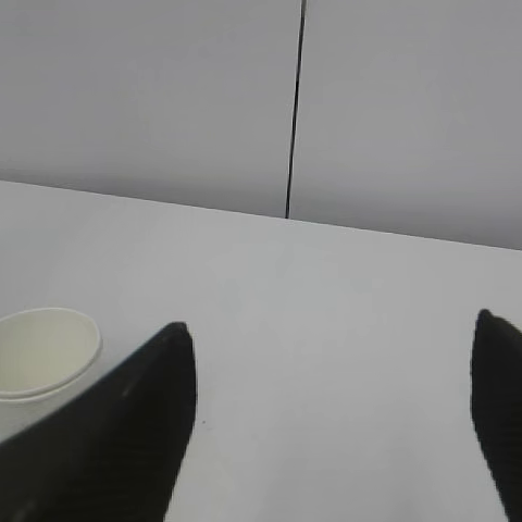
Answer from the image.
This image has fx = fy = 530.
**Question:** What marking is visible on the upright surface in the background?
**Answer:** A thin, dark, nearly vertical line runs down the upright surface.

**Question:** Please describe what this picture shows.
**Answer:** The picture shows a pale, round, cup-like object at the left of a plain white surface, with dark gripper fingers at the lower edges and a light grey panelled backdrop behind.

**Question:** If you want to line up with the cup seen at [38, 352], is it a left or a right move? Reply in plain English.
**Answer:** The side of the gripper that the cup seen at [38, 352] is on is the left.

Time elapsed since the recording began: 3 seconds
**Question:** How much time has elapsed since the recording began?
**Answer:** A total of 3 seconds has elapsed since the recording began.

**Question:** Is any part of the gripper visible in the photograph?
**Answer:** Yes, it is.

